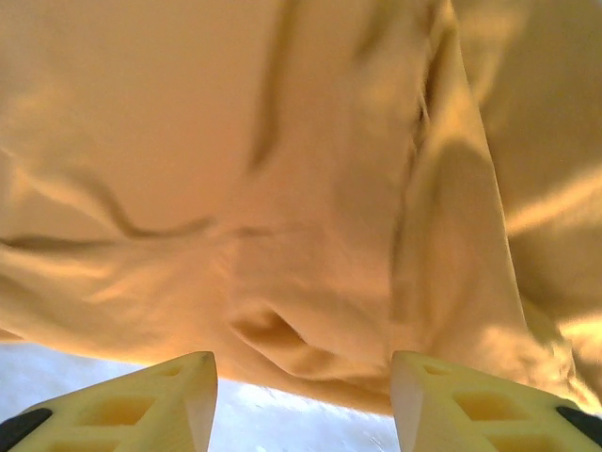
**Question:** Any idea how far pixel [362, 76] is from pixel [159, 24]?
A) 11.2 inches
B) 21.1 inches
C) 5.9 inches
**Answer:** C

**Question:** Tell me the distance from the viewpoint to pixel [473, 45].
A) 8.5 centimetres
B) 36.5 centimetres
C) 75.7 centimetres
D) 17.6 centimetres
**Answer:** D

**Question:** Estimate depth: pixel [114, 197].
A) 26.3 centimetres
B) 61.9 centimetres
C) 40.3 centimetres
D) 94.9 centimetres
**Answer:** A

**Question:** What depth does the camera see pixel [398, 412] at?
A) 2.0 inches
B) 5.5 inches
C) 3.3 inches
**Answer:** C

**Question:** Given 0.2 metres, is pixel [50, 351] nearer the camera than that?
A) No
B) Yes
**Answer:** A

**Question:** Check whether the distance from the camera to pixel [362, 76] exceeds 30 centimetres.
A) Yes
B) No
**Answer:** B

